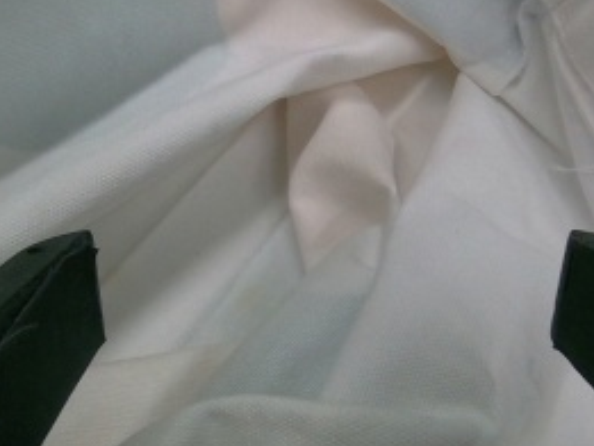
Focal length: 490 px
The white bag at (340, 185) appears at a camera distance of 0.174 m.
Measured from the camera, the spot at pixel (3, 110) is 0.138 m away.
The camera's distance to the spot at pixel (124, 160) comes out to 0.139 m.
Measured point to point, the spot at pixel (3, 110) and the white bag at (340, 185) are 0.108 m apart.
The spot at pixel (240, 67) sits 0.173 m from the camera.
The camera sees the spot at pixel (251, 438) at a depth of 0.101 m.
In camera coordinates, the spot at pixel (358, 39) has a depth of 0.190 m.
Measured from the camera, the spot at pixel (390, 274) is 0.131 m away.
